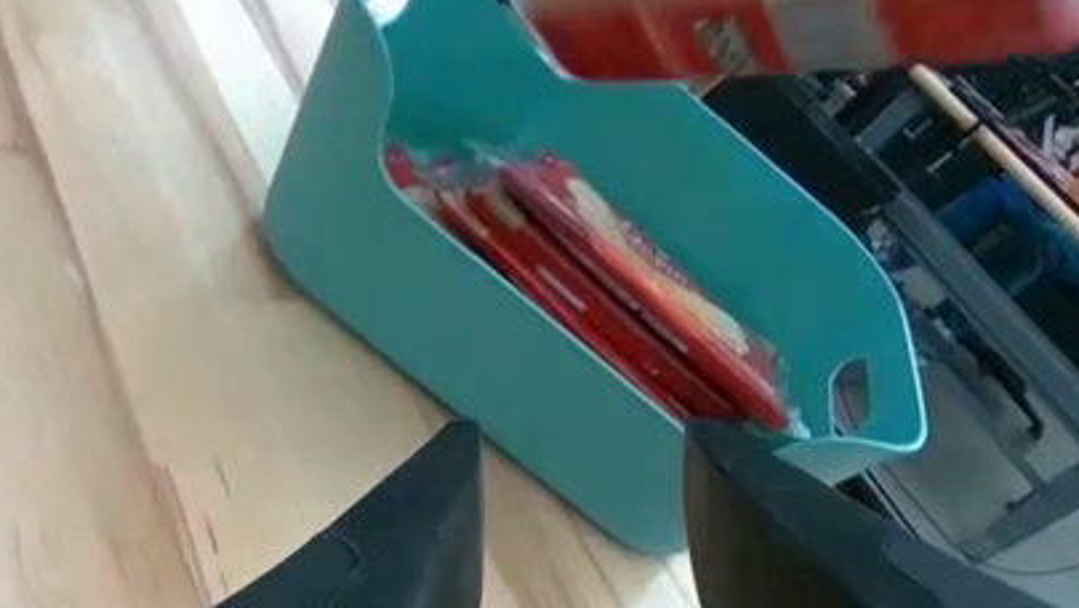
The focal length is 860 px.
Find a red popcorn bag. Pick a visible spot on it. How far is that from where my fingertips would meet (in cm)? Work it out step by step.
Where the fingertips would meet: at (597, 449), depth ~ 10.9 cm
Red popcorn bag: at (733, 356), depth ~ 37.0 cm
Forward = object depth - fingertip depth = 37.0 - 10.9 = 26.1 cm
Right of the fingertips ~ 8.4 cm
Down from the fingertips ~ 0.4 cm
Straight-line distance = sqrt(forward**2 + right**2 + down**2) = sqrt(26.1**2 + 8.4**2 + 0.4**2) = 27.4 cm
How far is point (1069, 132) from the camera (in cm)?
290.1
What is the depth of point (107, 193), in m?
0.328
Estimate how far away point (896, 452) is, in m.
0.302
